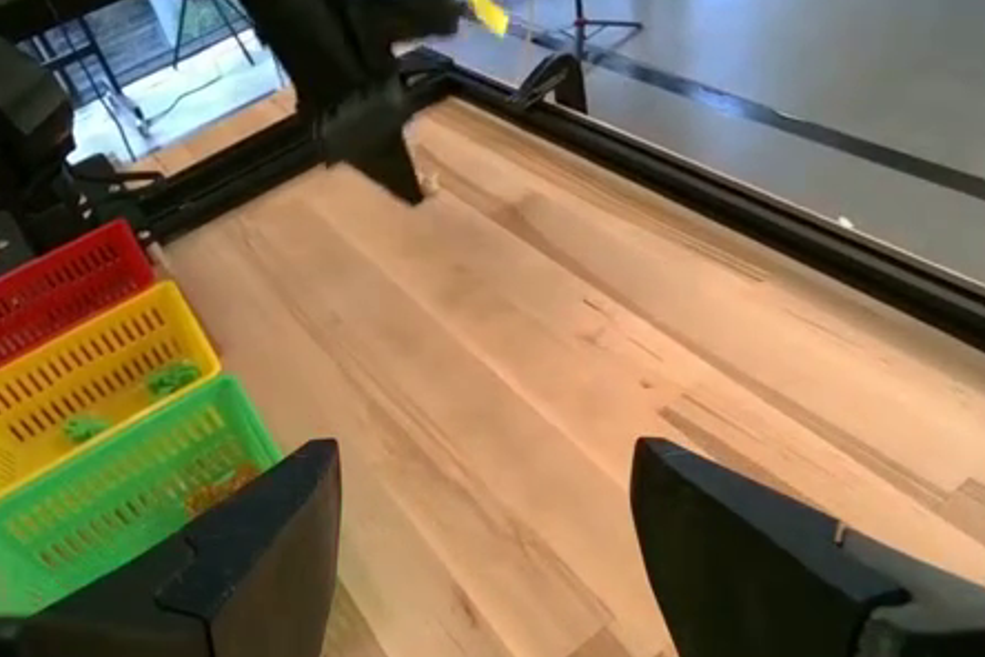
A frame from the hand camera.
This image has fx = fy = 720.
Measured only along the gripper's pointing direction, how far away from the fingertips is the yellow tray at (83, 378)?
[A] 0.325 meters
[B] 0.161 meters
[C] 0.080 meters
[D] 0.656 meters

[A]

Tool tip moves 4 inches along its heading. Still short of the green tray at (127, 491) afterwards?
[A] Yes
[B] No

[A]

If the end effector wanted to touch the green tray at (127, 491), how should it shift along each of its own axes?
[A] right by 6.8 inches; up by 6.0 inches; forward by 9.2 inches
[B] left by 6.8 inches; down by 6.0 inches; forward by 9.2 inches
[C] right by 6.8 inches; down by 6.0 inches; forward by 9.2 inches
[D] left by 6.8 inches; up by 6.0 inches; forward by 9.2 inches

[B]

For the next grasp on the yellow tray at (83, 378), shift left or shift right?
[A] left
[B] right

[A]

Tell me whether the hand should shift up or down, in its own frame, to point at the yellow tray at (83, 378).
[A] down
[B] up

[A]

